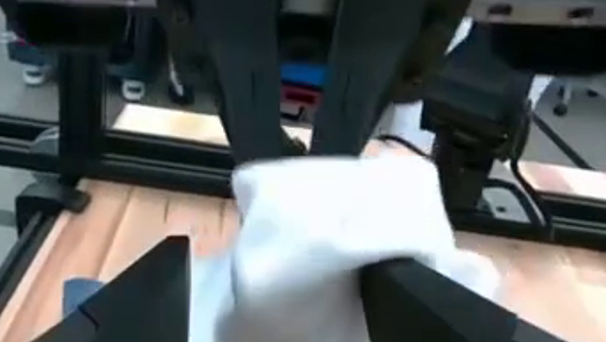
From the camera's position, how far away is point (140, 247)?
46.2 cm

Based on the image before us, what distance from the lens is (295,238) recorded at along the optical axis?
0.344 ft

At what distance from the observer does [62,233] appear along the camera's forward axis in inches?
18.01

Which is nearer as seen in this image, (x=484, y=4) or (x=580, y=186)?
(x=484, y=4)

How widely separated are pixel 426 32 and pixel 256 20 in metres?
0.043

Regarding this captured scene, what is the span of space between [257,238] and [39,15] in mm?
123

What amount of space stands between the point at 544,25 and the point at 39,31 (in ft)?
0.522

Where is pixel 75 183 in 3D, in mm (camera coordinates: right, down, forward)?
(-218, 12, 527)

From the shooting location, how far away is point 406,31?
0.138 meters

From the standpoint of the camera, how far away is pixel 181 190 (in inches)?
21.59

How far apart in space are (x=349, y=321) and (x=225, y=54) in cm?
6.7

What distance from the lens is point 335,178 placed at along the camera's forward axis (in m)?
0.113

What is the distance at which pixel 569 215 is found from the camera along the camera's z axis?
62.6 cm

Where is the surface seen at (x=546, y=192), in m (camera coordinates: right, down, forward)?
(0.256, 0.023, 0.650)

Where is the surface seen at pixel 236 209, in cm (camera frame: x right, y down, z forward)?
(-6.4, 3.7, 54.0)

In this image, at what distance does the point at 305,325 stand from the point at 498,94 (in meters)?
0.438

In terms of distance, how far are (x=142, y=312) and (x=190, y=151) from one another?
20.61 inches

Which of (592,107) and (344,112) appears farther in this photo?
(592,107)

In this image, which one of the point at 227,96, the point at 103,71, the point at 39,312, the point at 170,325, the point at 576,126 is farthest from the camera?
the point at 576,126

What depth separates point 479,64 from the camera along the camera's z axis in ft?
1.654

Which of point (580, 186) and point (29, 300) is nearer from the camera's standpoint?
point (29, 300)

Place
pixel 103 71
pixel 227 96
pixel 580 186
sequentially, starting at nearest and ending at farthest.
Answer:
pixel 227 96, pixel 103 71, pixel 580 186

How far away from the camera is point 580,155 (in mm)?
2733
